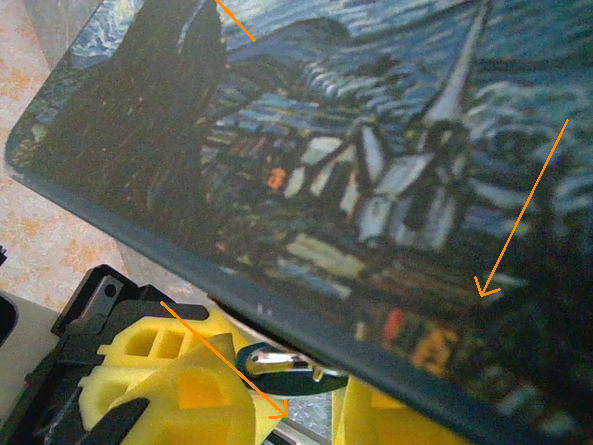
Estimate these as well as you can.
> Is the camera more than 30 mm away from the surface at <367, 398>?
yes
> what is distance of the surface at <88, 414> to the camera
approx. 111 mm
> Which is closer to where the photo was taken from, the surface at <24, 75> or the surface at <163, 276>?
the surface at <163, 276>
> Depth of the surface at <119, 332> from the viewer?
approx. 130 mm
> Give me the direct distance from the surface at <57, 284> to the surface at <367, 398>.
approx. 659 mm
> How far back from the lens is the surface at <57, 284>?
approx. 579 mm
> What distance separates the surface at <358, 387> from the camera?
approx. 67 mm
